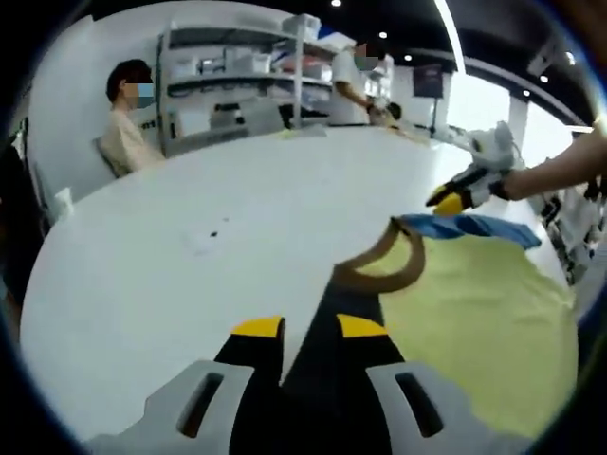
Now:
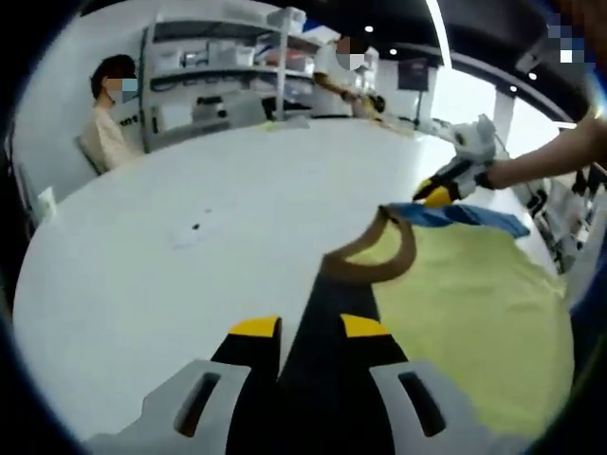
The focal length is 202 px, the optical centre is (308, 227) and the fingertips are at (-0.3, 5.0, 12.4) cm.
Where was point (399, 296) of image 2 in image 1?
[406, 306]
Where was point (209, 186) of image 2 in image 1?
[225, 194]
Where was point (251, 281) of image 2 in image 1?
[263, 287]
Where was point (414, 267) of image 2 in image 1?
[422, 279]
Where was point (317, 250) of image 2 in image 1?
[329, 260]
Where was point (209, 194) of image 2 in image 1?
[225, 202]
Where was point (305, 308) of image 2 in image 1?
[313, 315]
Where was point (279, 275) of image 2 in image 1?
[290, 282]
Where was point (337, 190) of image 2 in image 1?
[351, 199]
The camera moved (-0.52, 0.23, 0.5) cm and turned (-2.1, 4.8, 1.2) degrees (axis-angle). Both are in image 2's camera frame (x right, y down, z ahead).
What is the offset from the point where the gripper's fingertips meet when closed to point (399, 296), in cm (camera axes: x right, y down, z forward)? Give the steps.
Same point in image 1: (406, 306)
Lens distortion: too large to triangulate
Estimated depth ~ 15.3 cm
Right of the camera ~ 7.8 cm
Down from the camera ~ 5.8 cm
Offset = (right, down, depth) - fingertips = (7.8, 5.8, 15.3) - (-0.3, 5.0, 12.4) = (8.1, 0.8, 2.9) cm
Between the fingers? no
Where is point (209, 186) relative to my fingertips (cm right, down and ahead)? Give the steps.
Same point in image 1: (225, 194)
Lens distortion: small
Corrected for the turn = (225, 194) rotated by (2.1, -4.8, -1.2) degrees = (203, 187)
Parallax in x = 203 - 209 = -6 px, too small to triangulate
Estimated depth ~ 30.2 cm
Right of the camera ~ -16.5 cm
Down from the camera ~ -6.9 cm
Offset = (right, down, depth) - fingertips = (-16.5, -6.9, 30.2) - (-0.3, 5.0, 12.4) = (-16.2, -11.9, 17.8) cm
Between the fingers? no
